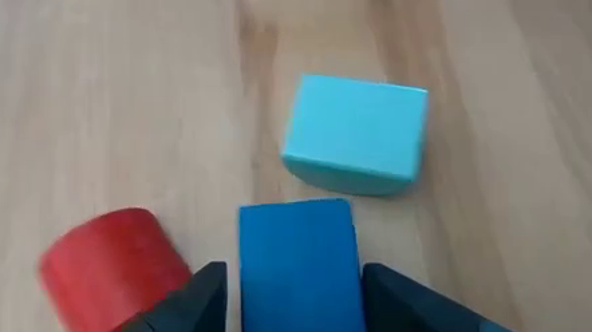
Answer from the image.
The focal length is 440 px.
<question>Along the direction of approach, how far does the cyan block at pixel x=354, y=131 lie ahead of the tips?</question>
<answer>2.3 cm</answer>
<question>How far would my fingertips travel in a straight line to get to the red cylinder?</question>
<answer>4.7 cm</answer>
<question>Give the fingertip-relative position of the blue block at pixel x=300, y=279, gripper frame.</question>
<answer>0.1 cm to the right, then 0.4 cm up, then 0.3 cm back</answer>
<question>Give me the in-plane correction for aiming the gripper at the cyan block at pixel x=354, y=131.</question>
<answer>1.7 cm to the right, then 3.6 cm up</answer>
